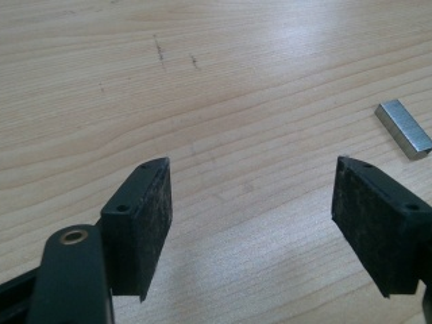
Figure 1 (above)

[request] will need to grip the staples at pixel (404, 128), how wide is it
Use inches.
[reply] Looks like 0.6in.
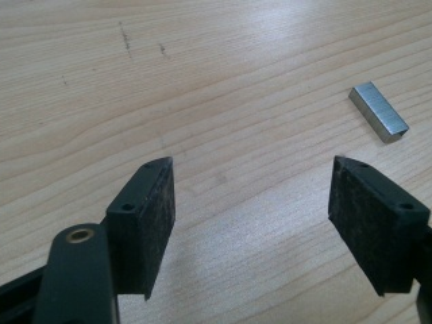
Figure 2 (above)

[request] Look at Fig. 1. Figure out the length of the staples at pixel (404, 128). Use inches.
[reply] My estimate is 1.5in.
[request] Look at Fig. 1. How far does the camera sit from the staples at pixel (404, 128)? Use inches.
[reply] 6.3in, roughly.
